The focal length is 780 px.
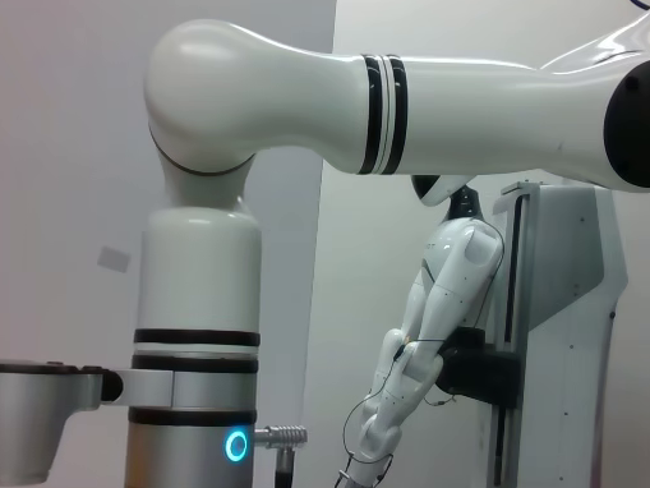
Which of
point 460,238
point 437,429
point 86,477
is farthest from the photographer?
point 437,429

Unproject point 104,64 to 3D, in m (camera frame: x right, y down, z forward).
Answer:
(-0.225, -0.183, 0.794)

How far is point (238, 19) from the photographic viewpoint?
805 mm

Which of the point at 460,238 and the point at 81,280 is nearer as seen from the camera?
the point at 81,280

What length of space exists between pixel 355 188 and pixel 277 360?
6.080 ft

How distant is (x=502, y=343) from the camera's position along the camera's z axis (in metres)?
2.025

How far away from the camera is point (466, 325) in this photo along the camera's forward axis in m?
2.035

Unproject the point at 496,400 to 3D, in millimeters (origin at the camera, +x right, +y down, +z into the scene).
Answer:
(436, 400, 2000)

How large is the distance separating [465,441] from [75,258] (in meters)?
1.975

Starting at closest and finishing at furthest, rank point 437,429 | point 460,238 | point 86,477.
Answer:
point 86,477 → point 460,238 → point 437,429

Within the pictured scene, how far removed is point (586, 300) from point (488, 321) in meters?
0.249

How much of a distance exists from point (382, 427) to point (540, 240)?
2.004ft

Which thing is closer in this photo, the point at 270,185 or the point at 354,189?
the point at 270,185

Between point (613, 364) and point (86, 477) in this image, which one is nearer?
point (86, 477)

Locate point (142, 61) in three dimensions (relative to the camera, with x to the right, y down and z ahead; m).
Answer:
(-0.187, -0.187, 0.800)

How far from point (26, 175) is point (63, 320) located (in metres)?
0.151

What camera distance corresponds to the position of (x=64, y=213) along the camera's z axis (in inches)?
30.92

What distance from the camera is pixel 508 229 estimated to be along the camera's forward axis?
2046 millimetres

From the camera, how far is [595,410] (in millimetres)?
2018

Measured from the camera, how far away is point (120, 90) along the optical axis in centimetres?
79.4

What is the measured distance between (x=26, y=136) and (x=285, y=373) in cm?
35.7

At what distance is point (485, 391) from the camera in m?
1.996

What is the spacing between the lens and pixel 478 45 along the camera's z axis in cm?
260.5
